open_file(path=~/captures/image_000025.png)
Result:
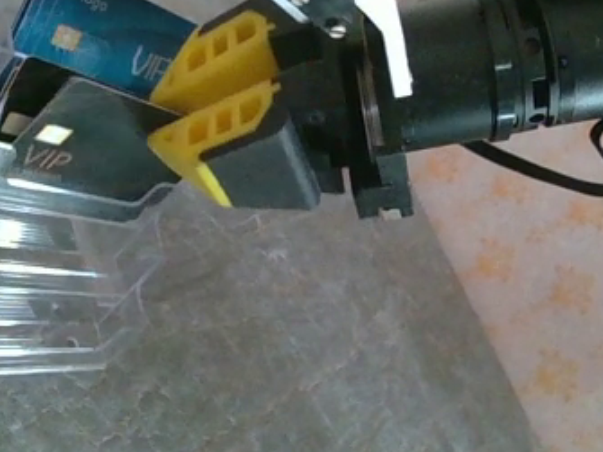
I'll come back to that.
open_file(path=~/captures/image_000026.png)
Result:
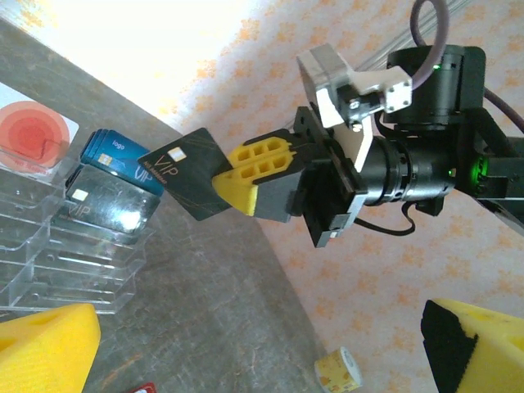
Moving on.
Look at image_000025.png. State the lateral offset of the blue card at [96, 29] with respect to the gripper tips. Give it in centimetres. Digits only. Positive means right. -8.9
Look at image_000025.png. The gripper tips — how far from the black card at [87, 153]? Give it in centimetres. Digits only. 21.0
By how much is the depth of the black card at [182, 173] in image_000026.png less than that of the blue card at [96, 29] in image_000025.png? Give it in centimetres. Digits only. 4.4
